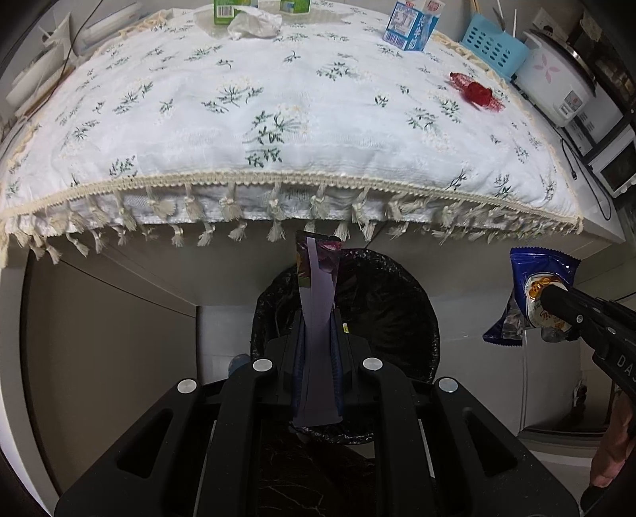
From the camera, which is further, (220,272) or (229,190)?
(220,272)

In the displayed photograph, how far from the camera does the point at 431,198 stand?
0.572ft

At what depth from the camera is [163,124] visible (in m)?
0.131

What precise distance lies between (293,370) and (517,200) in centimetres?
25.0

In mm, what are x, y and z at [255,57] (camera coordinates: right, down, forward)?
(-59, -201, 173)

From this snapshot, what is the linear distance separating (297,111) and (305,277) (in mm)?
113

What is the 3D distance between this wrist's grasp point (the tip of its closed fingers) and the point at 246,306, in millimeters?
800

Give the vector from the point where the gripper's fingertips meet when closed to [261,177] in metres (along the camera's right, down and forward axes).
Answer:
(-0.034, -0.087, 0.014)

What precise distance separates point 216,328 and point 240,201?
0.817m

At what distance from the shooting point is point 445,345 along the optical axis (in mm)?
991

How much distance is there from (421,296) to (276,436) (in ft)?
1.573

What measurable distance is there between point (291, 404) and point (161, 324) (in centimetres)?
60.0

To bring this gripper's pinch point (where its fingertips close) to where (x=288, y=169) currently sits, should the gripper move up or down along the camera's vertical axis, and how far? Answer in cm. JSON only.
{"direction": "up", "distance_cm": 9.1}

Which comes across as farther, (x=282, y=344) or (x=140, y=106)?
(x=140, y=106)

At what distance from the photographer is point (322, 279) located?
0.123m

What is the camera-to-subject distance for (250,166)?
0.451 ft

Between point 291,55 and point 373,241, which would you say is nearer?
point 291,55

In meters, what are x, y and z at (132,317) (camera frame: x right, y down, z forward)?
(-0.370, 0.114, 0.381)

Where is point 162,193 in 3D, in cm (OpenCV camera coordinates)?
(-10.9, -4.9, 14.4)

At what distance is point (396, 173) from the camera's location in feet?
0.498

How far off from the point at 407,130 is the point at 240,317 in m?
0.869

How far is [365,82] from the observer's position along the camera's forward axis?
0.577ft

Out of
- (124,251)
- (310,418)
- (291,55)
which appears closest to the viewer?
(310,418)

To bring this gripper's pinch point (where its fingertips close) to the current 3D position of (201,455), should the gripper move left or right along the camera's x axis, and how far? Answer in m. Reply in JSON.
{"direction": "left", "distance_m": 0.035}

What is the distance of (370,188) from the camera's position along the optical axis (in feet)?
0.529

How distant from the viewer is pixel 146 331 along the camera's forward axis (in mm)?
436

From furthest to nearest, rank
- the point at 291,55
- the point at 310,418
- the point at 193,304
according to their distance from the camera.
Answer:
the point at 193,304, the point at 291,55, the point at 310,418
